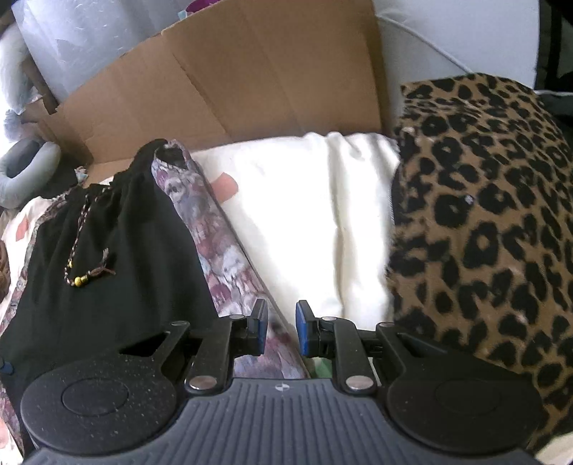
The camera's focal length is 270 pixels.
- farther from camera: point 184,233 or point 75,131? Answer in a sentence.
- It's point 75,131.
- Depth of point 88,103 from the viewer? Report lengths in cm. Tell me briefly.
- 41.3 cm or so.
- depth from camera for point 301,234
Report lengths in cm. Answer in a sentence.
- Point 301,234 sits about 23.1 cm away.
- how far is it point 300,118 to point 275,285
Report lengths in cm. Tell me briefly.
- About 21.6 cm apart.
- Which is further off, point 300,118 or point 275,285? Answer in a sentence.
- Point 300,118 lies farther out.
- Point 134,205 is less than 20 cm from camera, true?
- no
